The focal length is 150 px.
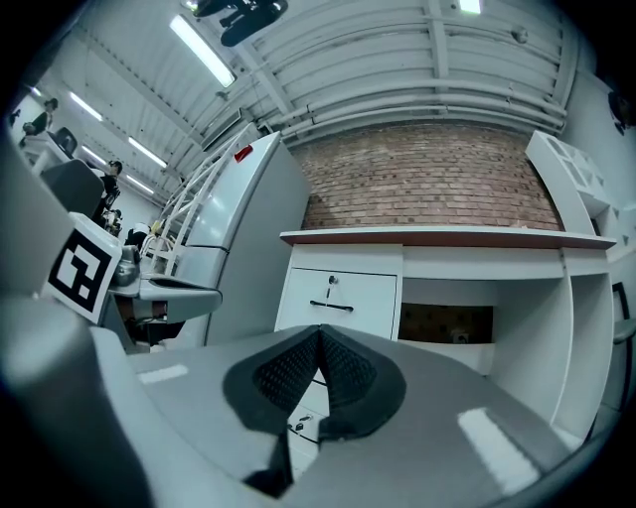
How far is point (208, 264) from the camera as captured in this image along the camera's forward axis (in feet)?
1.834

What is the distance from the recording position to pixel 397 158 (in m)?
1.089

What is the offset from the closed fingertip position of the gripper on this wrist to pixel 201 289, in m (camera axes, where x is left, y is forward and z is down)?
(0.128, 0.034, -0.010)

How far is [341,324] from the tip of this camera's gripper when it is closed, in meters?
0.261

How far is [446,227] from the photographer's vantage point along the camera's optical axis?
24.6cm

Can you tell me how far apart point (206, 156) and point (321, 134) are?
9.024ft

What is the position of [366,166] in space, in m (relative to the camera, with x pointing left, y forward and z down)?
(-0.402, 1.190, -0.749)

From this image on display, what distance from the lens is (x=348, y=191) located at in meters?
1.166

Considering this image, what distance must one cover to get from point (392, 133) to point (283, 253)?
5.222ft

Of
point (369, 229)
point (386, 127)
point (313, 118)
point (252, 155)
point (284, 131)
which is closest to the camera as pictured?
point (369, 229)

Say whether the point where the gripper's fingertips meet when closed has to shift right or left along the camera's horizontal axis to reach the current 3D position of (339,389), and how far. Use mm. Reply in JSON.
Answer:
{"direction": "right", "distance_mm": 19}

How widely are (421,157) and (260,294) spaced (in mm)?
1577

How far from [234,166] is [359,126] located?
152.8 centimetres

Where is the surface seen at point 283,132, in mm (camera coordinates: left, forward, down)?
(486, 1648, -1568)

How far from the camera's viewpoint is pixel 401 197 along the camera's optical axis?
3.129 ft

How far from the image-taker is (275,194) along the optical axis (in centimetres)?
86.3

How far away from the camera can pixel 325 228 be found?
44.31 inches

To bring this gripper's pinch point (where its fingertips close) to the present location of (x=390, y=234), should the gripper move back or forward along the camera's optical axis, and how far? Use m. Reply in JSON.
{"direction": "forward", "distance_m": 0.202}

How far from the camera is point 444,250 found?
0.295 metres

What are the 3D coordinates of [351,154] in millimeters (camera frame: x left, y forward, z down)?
(-305, 1325, -963)

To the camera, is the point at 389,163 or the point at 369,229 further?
the point at 389,163

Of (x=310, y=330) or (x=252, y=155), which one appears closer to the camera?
(x=310, y=330)

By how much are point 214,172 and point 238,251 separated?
78.9 cm

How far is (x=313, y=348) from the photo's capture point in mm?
94

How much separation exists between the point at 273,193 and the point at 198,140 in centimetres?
292.1

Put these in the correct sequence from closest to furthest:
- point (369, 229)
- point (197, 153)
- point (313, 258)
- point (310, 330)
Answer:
point (310, 330), point (369, 229), point (313, 258), point (197, 153)

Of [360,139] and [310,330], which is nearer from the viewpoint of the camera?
[310,330]
